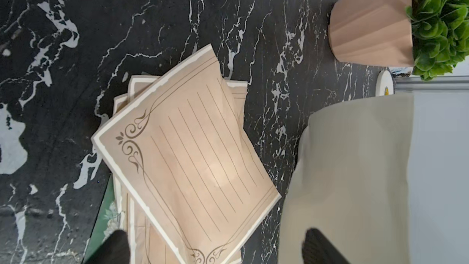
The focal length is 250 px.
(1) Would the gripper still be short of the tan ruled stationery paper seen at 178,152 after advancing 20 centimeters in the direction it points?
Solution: no
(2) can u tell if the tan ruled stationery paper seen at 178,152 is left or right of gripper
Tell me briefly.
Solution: Left, no doubt.
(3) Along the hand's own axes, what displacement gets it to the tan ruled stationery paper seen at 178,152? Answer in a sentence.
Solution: You'd move 3.2 centimeters to the left, 4.2 centimeters down and 10.5 centimeters forward.
